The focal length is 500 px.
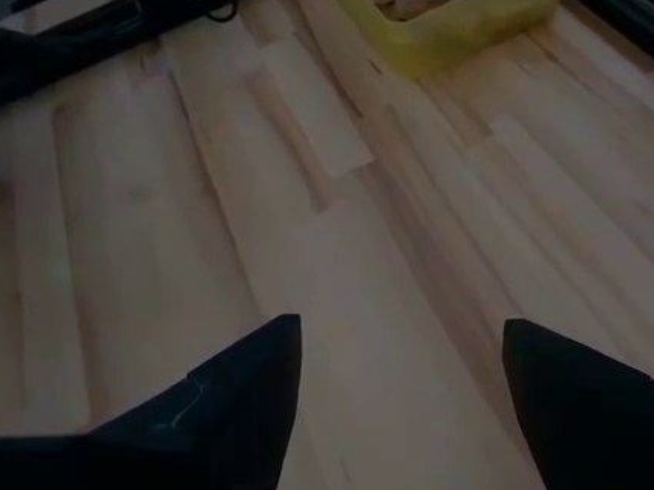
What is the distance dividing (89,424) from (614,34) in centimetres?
53.4

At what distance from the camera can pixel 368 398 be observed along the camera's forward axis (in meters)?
0.32

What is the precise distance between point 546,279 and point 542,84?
0.618 ft

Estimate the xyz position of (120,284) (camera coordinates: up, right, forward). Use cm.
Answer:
(-3.2, -16.7, 41.5)

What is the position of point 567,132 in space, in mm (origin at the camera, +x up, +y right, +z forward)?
(91, 194, 389)

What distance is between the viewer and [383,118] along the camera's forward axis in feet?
1.45

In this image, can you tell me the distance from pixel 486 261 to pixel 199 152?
0.28 m

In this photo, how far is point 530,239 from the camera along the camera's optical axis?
0.35 m

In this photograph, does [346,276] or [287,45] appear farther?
[287,45]

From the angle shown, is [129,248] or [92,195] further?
[92,195]

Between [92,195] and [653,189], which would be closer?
[653,189]

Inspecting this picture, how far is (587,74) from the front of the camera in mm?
414

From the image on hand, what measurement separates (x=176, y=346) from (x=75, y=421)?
0.277 ft

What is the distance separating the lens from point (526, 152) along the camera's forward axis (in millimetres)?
389

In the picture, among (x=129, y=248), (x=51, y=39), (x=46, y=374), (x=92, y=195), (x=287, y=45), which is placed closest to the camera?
(x=46, y=374)

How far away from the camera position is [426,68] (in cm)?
44.9

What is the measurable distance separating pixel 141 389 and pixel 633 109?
0.43m

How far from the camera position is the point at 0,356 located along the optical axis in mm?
406

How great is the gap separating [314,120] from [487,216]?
186 millimetres

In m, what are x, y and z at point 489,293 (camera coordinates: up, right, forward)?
(-0.033, 0.112, 0.337)

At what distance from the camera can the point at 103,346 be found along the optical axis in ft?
1.27

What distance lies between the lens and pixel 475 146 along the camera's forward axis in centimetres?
40.3

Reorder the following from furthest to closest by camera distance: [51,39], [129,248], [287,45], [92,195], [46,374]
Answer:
[51,39] → [287,45] → [92,195] → [129,248] → [46,374]
